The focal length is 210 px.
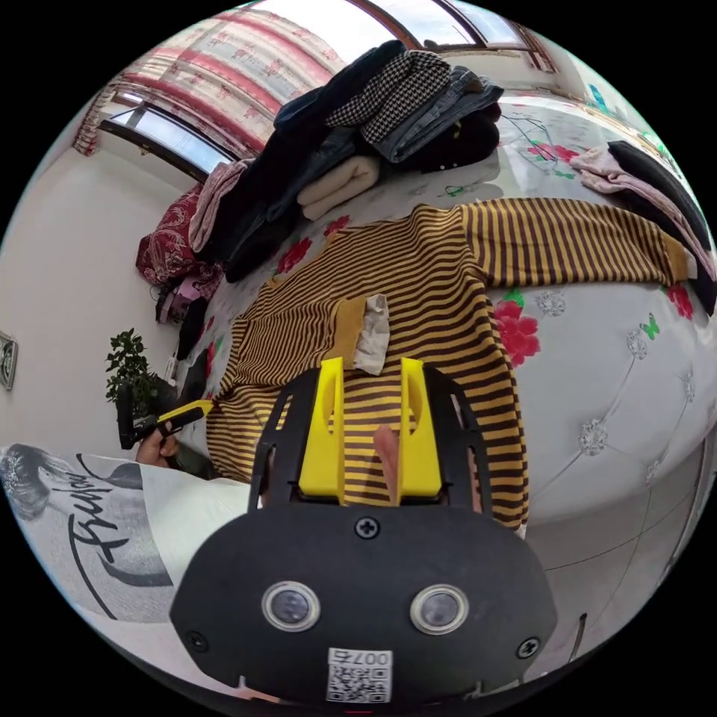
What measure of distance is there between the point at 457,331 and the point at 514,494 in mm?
171

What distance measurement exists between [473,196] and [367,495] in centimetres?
49.4

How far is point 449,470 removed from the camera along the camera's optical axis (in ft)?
0.206

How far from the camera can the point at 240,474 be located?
360 millimetres

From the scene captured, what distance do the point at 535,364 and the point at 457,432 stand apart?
0.552 ft

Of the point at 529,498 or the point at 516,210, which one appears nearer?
the point at 529,498

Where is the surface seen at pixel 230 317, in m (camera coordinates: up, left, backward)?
(0.175, 0.471, -0.662)

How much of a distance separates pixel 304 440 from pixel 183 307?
1396mm

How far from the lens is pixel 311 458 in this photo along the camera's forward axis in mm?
69

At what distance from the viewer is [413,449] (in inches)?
2.77

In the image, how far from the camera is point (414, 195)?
35.4cm

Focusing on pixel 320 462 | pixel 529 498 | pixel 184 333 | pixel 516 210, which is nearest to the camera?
pixel 320 462

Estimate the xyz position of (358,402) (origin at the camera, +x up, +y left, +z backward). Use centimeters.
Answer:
(-4.6, 0.3, -26.1)

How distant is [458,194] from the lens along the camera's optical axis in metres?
0.289

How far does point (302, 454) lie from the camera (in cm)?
7.0

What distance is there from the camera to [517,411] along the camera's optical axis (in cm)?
15.3

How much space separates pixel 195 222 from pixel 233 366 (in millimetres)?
535

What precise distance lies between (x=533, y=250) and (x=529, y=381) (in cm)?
17.2

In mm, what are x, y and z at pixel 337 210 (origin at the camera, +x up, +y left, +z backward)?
(450, 67, -506)

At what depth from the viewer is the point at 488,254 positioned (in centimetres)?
21.3

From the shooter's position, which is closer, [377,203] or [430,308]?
[430,308]

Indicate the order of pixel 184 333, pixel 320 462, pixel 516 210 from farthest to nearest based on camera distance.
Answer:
pixel 184 333 → pixel 516 210 → pixel 320 462

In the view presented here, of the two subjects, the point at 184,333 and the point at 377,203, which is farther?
the point at 184,333
